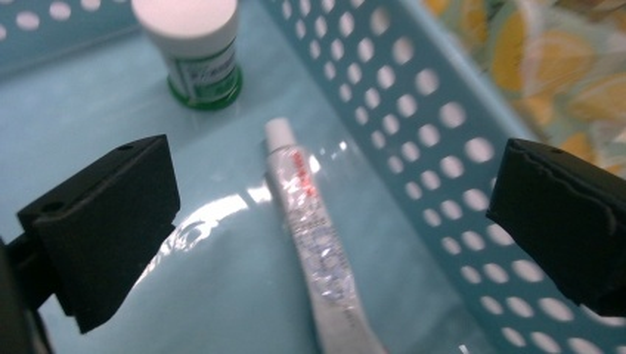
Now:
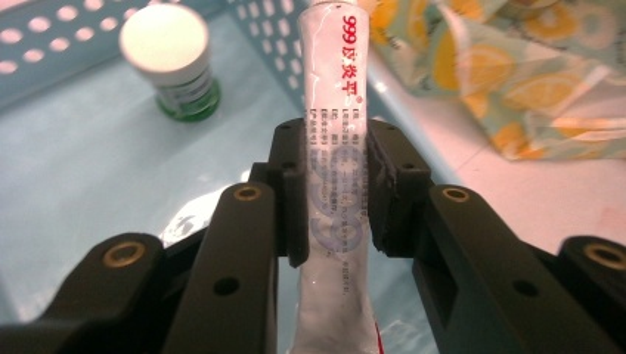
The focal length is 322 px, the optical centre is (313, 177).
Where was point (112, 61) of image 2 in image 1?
[121, 39]
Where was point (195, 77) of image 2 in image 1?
[218, 51]
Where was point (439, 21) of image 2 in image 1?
[502, 4]
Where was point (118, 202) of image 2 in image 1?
hidden
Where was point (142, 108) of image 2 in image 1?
[150, 92]
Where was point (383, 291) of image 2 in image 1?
[430, 326]
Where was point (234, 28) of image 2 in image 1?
[261, 11]
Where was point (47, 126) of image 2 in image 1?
[37, 106]
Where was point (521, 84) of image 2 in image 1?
[598, 84]
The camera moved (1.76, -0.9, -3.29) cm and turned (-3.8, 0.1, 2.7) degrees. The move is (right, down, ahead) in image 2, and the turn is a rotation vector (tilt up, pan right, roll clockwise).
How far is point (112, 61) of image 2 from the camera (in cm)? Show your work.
Match in image 1: (121, 39)
Lens distortion: small
With the camera's turn undone = (121, 39) rotated by (3.8, -0.1, -2.7) degrees = (107, 22)
Parallax in y = 22 - 61 = -39 px
Pixels from centre = 22 - 177 = -155 px
Depth = (focal length · move down - pixels from centre · move ahead) / parallax = (322 · (-0.9) - (-155) · (-3.29)) / (-39) = (-289.8 - 509.95) / (-39) = -799.75 / (-39) = 20.5 cm
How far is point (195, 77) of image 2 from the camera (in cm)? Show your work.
Match in image 1: (218, 51)
Lens distortion: small
With the camera's turn undone = (218, 51) rotated by (3.8, -0.1, -2.7) degrees = (208, 30)
Parallax in y = 30 - 77 = -47 px
Pixels from centre = 30 - 177 = -147 px
Depth = (focal length · move down - pixels from centre · move ahead) / parallax = (322 · (-0.9) - (-147) · (-3.29)) / (-47) = (-289.8 - 483.63) / (-47) = -773.43 / (-47) = 16.5 cm
